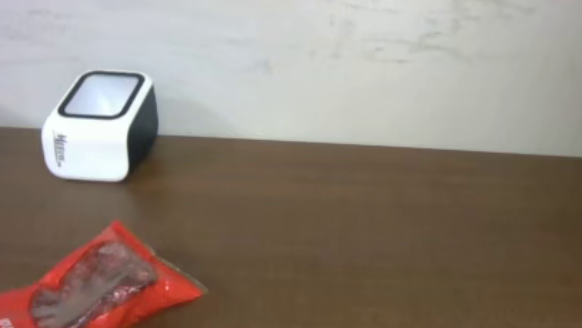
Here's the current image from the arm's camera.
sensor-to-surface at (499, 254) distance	0.40 metres.
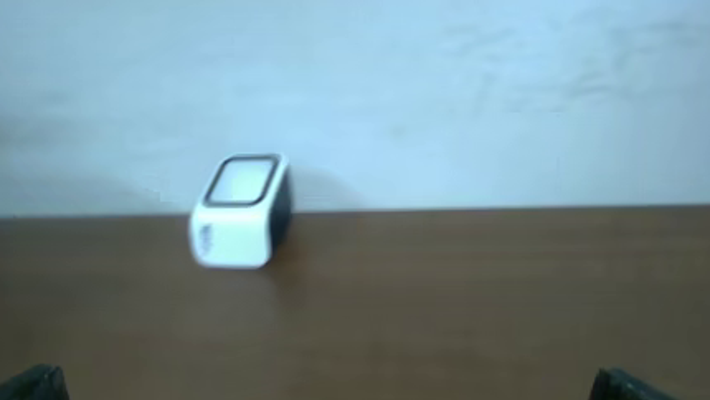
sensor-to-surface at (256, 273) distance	0.57 metres.
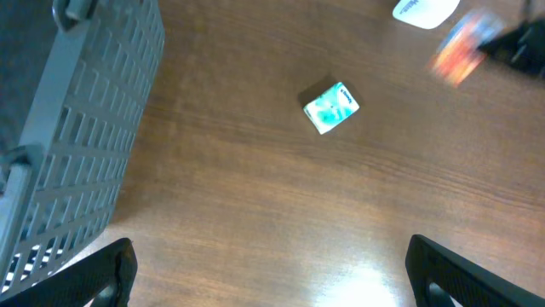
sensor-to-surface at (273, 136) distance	0.46 metres.
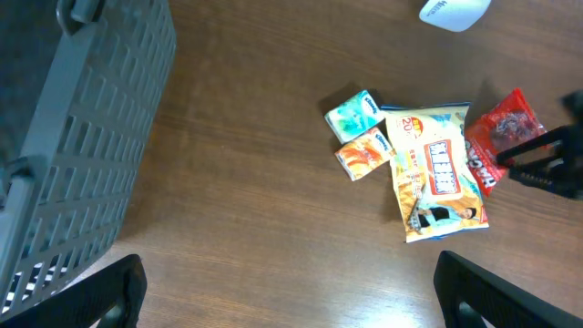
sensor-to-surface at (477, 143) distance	0.47 metres.
